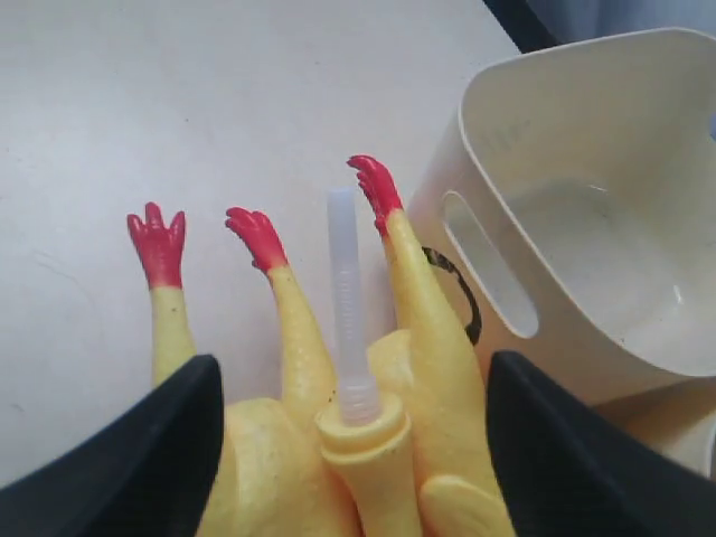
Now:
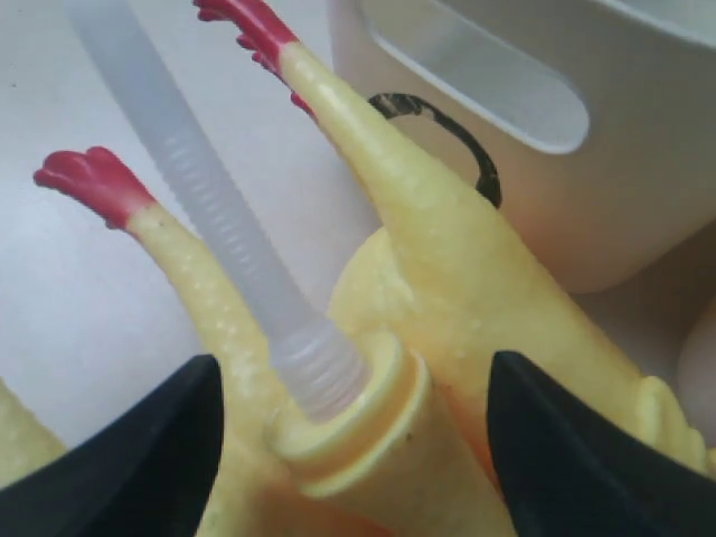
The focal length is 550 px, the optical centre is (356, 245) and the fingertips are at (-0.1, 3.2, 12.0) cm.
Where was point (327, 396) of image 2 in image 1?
[358, 414]
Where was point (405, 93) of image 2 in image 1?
[447, 258]
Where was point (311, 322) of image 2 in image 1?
[365, 375]
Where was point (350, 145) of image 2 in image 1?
[411, 282]
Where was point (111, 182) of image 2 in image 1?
[267, 241]
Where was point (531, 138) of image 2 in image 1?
[506, 320]
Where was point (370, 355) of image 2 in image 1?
[384, 403]
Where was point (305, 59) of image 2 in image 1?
[403, 223]
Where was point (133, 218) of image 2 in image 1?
[273, 269]
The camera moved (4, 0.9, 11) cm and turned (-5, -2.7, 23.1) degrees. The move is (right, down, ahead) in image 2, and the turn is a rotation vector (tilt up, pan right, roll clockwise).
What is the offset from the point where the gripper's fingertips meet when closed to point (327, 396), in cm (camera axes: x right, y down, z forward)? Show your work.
In image 1: (358, 414)
Lens distortion: small
With the camera's turn undone = (358, 414) rotated by (5, 2.7, -23.1) degrees = (439, 345)
Shift in x = 439 - 327 = 112 px
Pixels from centre = 439 - 356 = 83 px
Depth = (focal length * move right - pixels from centre * move ahead) / shift = (550 * 4 - 83 * 11) / 112 = (2200 - 913) / 112 = 1287 / 112 = 11.5 cm
Right of the camera = (x - centre x) * depth / focal length = (327 - 356) * 11.5 / 550 = -0.6 cm
Down from the camera = (y - centre y) * depth / focal length = (396 - 245) * 11.5 / 550 = 3.2 cm
Offset = (right, down, depth) - fingertips = (-0.6, 3.2, 11.5) - (-0.1, 3.2, 12.0) = (-0.5, 0.0, -0.5) cm
If I closed now, would that point be between the fingertips? yes
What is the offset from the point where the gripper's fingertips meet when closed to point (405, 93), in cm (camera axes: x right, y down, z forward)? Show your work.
In image 1: (447, 258)
Lens distortion: small
With the camera's turn undone = (447, 258) rotated by (5, 2.7, -23.1) degrees = (462, 169)
Shift in y = 169 - 93 = 76 px
Pixels from centre = 169 - 245 = -76 px
Depth = (focal length * move down - pixels from centre * move ahead) / shift = (550 * 0.9 - (-76) * 11) / 76 = (495 - (-836)) / 76 = 1331 / 76 = 17.5 cm
Right of the camera = (x - centre x) * depth / focal length = (405 - 356) * 17.5 / 550 = 1.6 cm
Down from the camera = (y - centre y) * depth / focal length = (93 - 245) * 17.5 / 550 = -4.8 cm
Offset = (right, down, depth) - fingertips = (1.6, -4.8, 17.5) - (-0.1, 3.2, 12.0) = (1.7, -8.0, 5.5) cm
If I closed now, would that point be between the fingertips? no
